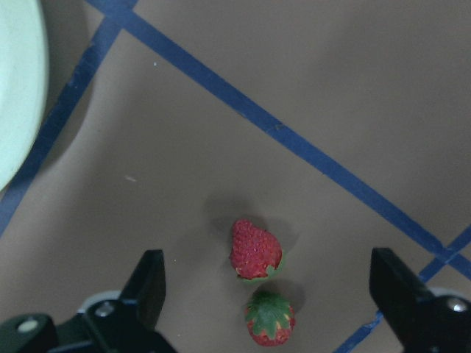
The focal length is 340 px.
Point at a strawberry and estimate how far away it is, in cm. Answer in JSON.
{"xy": [270, 320], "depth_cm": 20.3}
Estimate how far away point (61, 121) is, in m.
0.189
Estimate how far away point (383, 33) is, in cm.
17.7
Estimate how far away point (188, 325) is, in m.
0.236
